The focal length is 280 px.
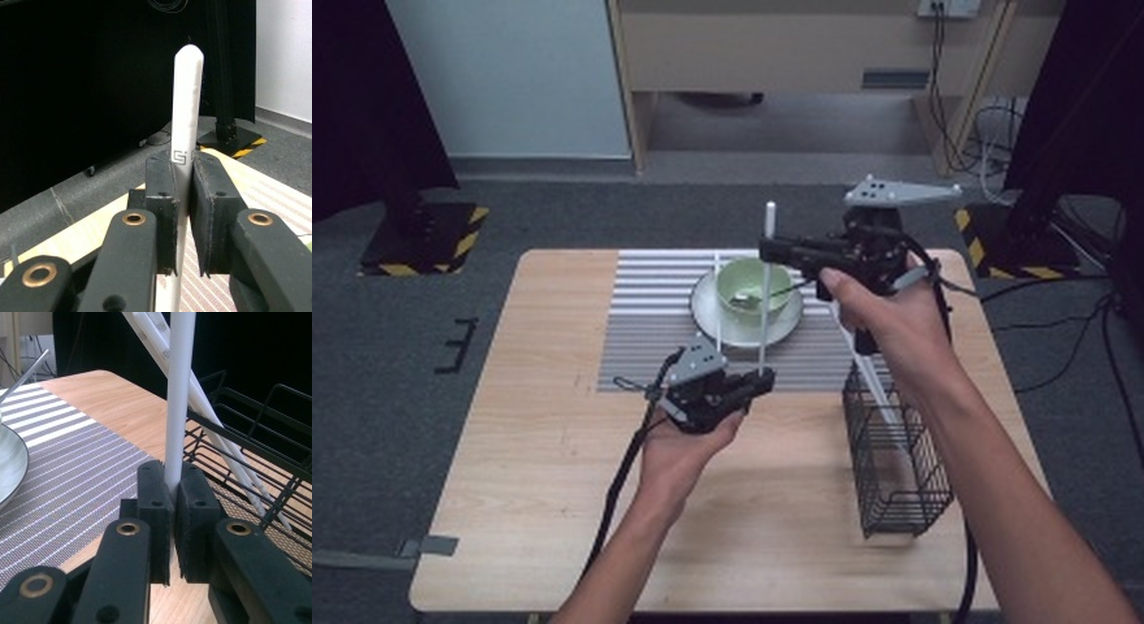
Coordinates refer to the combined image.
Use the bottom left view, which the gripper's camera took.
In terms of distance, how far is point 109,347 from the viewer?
1378mm

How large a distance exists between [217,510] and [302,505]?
0.343m

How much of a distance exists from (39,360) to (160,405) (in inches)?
10.87

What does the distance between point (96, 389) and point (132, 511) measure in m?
0.456

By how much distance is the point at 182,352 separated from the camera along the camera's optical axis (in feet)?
0.251

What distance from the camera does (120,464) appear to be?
35.4cm

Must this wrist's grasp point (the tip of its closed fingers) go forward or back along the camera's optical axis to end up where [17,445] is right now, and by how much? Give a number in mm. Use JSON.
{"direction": "forward", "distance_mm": 181}

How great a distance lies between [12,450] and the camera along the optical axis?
0.295 metres

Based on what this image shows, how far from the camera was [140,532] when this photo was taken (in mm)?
71

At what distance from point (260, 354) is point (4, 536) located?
28.99 inches

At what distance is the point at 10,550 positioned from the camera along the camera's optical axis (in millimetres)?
229

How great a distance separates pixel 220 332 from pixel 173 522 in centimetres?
83.1

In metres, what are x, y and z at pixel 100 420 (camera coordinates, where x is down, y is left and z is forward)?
(-0.072, 0.085, 0.426)

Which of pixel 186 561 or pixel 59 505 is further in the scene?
pixel 59 505

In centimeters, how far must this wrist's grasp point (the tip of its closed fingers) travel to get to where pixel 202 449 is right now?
32.5

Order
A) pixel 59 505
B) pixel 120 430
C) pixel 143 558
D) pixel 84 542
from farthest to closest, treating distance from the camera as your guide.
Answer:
pixel 120 430 → pixel 59 505 → pixel 84 542 → pixel 143 558

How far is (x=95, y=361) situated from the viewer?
1.406 m

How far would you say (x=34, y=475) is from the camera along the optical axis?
0.991ft

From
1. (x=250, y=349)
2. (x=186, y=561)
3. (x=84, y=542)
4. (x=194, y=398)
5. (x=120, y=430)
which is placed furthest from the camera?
(x=250, y=349)

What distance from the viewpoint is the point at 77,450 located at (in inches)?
13.95

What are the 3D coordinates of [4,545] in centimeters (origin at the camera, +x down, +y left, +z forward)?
(6.6, 12.9, 23.0)

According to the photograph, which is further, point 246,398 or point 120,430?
point 120,430

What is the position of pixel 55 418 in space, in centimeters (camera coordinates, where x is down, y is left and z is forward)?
(-7.3, 14.7, 40.0)

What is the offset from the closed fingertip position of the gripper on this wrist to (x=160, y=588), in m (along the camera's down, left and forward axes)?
(0.094, -0.001, 0.124)

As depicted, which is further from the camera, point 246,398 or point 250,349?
point 250,349

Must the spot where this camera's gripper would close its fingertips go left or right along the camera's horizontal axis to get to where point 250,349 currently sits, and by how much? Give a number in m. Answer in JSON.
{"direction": "right", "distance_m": 0.245}
